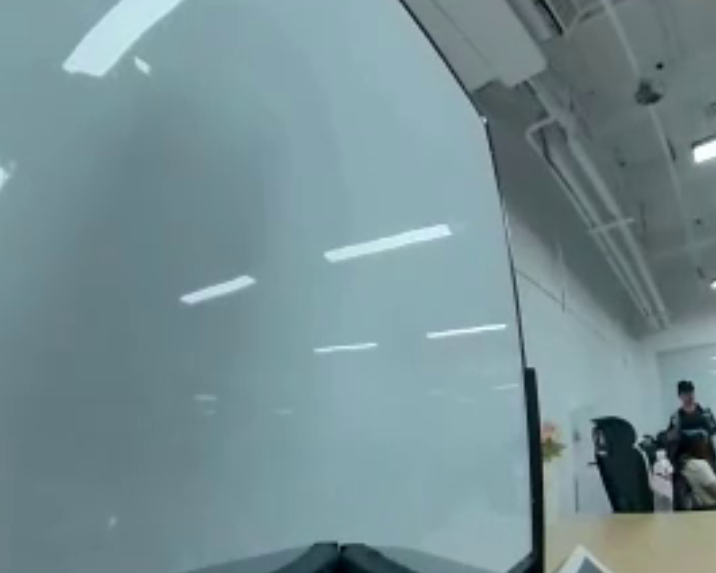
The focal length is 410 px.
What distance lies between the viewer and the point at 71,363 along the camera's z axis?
0.469 feet

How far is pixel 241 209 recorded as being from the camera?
0.25m

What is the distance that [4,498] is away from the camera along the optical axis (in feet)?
0.34

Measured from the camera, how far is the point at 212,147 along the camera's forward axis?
237 mm

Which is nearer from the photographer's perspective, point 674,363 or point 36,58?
point 36,58

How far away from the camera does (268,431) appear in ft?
0.71

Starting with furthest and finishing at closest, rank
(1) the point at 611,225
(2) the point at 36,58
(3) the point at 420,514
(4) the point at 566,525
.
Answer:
(1) the point at 611,225 > (4) the point at 566,525 > (3) the point at 420,514 > (2) the point at 36,58

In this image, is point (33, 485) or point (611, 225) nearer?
point (33, 485)

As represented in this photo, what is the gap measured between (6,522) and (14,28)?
0.728ft

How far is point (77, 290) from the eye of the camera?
0.15m

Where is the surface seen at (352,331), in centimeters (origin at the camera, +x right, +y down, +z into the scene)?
(-0.4, 3.4, 30.8)

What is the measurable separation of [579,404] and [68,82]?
330.1 cm

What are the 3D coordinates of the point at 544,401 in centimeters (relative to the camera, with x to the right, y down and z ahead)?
(115.3, 67.8, 232.3)

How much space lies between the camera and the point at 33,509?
0.368 feet

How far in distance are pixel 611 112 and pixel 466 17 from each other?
219.8 centimetres

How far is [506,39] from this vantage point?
1.86 metres

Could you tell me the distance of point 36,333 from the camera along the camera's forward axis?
5.28 inches

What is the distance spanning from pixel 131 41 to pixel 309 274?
18.4cm

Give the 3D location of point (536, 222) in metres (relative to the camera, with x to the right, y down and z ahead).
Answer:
(1.376, -0.513, 3.069)

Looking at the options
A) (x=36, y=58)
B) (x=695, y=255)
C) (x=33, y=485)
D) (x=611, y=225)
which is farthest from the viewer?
(x=695, y=255)

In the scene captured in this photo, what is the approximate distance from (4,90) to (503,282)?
69.1 cm

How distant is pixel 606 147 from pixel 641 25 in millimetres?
1366

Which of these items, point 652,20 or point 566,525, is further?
point 652,20
